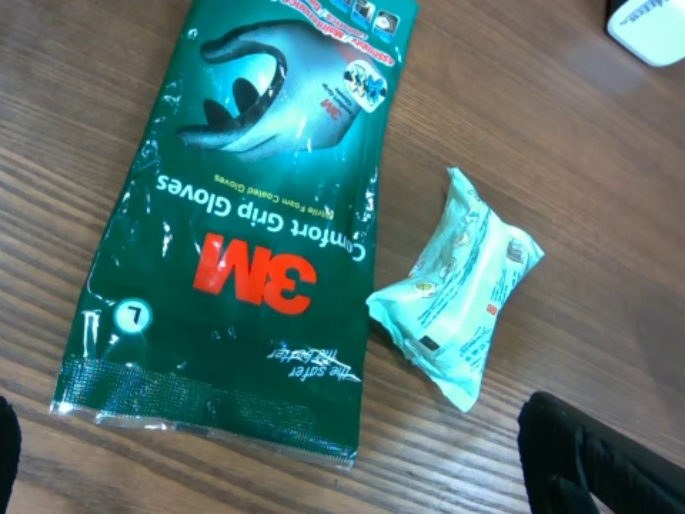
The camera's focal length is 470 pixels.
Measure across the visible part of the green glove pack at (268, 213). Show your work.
Physical size ≈ 13.0 cm
Edges: (124, 187), (374, 233)
Apparent size = √((374 - 124)² + (233 - 187)²) = 254 px
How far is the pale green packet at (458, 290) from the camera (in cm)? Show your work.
Physical size ≈ 9.6 cm
Edges: (413, 364), (503, 221)
Apparent size = √((503 - 413)² + (364 - 221)²) = 169 px
Distance = focal length × physical size / apparent size = 470 × 9.6 / 169 = 26.7 cm
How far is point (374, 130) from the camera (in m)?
0.270
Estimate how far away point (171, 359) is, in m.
0.204
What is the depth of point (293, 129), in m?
0.249
